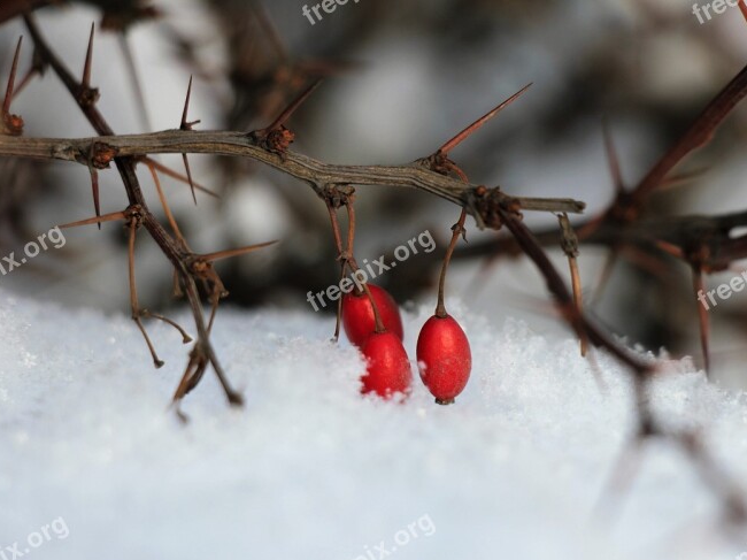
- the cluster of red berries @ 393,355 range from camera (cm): 15.1
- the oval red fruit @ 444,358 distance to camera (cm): 14.9
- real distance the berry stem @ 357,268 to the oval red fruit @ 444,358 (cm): 1.4
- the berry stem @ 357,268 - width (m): 0.001
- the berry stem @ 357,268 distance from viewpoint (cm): 14.6
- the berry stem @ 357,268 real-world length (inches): 0.6
